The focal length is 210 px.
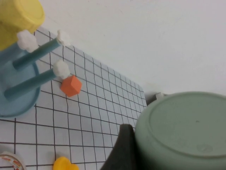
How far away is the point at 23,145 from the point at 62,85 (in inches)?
5.75

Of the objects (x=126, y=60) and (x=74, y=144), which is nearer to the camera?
(x=74, y=144)

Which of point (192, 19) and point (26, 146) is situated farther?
point (192, 19)

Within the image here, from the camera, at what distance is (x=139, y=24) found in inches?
21.16

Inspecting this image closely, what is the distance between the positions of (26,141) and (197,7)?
47.3cm

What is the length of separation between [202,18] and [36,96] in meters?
0.443

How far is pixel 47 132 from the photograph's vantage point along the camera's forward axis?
1.240ft

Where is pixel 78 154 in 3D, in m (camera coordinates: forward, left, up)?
(0.427, 0.070, -0.133)

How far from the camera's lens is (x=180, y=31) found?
579 mm

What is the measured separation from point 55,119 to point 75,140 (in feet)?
0.204

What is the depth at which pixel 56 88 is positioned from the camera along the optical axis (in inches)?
17.03

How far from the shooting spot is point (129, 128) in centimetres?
10.9

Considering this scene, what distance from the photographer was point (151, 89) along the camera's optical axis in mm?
827

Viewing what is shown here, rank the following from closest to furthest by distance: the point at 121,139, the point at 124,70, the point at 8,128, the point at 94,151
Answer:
the point at 121,139 → the point at 8,128 → the point at 94,151 → the point at 124,70

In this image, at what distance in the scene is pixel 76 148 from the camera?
1.396ft

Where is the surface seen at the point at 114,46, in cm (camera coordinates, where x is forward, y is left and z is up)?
(59.0, -0.2, 11.1)

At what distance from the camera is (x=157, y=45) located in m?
0.611
